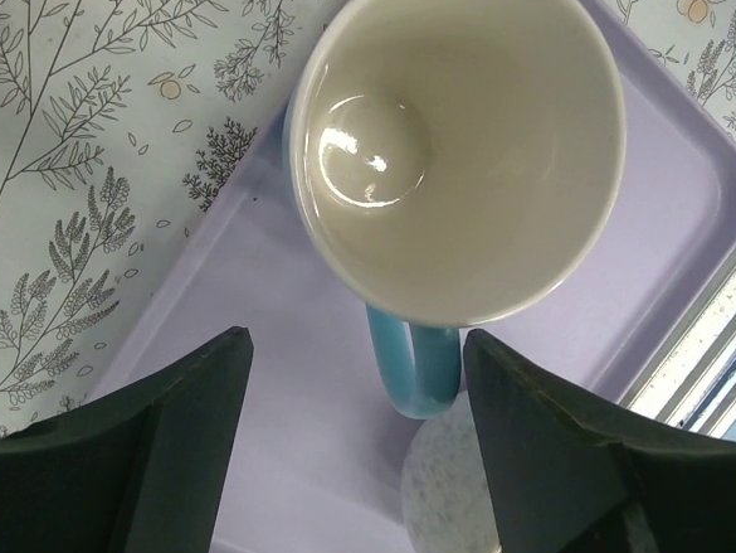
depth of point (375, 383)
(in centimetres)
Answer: Looks like 23.4 cm.
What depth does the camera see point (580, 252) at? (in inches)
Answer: Approximately 4.8 in.
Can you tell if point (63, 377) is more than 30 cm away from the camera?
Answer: No.
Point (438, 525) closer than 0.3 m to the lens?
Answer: Yes.
